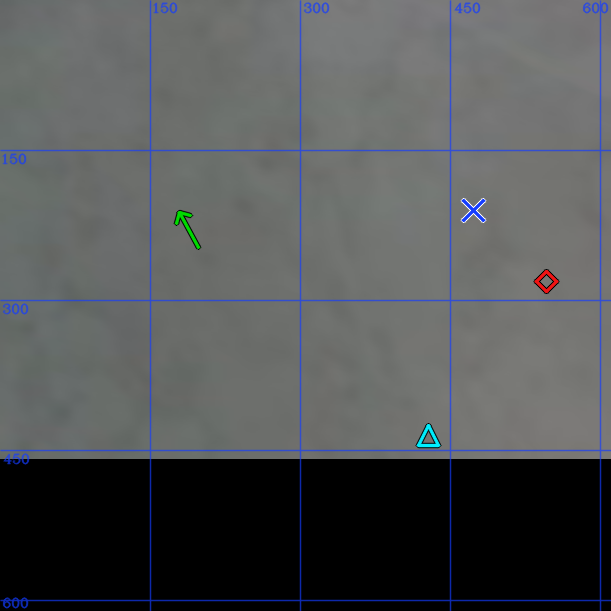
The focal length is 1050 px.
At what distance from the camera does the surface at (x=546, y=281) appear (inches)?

approx. 18.2 inches

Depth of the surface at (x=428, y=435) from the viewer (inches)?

approx. 19.0 inches

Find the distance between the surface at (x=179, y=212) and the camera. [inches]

approx. 20.9 inches

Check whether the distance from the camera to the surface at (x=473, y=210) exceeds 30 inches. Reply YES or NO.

NO

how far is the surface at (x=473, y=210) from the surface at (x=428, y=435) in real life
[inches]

approx. 4.1 inches

